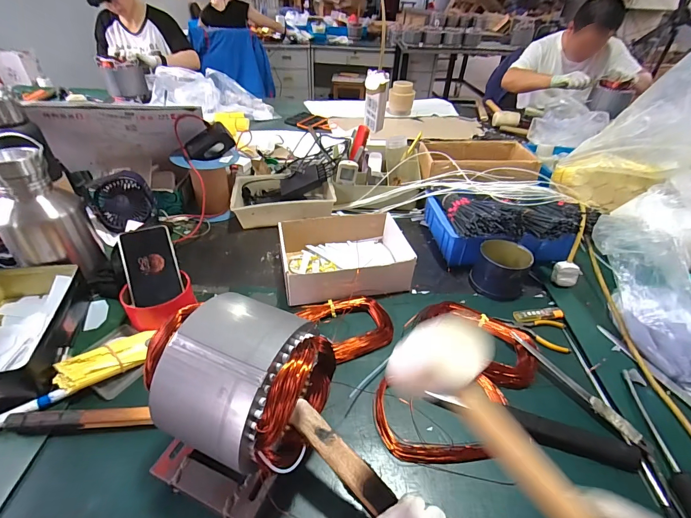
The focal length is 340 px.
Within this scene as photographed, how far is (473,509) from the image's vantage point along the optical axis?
0.39 meters

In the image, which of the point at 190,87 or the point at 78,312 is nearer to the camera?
the point at 78,312

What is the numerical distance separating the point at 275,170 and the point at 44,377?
2.153 ft

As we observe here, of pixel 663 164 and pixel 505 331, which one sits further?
pixel 663 164

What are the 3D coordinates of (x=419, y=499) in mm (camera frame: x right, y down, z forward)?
(72, 235, 334)

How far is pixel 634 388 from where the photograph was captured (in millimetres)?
513

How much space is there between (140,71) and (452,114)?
141.7 cm

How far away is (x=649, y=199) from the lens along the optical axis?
711 millimetres

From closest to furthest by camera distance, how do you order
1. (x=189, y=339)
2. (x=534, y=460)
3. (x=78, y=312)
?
(x=534, y=460)
(x=189, y=339)
(x=78, y=312)

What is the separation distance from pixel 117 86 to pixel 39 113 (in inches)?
40.91

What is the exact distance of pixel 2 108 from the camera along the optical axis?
0.60m

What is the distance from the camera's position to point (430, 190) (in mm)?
816

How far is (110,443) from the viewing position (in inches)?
16.85

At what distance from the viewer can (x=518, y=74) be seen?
1764 mm

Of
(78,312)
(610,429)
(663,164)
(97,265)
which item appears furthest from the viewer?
(663,164)

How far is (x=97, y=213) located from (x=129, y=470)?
0.57m

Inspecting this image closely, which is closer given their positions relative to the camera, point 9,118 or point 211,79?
point 9,118

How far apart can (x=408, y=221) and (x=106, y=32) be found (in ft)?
6.13

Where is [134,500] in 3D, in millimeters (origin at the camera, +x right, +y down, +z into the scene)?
(-236, 270, 382)

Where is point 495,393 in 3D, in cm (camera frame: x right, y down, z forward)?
(21.6, 19.3, 49.1)

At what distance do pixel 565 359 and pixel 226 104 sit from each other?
152.1 cm

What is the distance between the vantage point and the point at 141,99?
155.3cm

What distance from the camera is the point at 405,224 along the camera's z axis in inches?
34.12
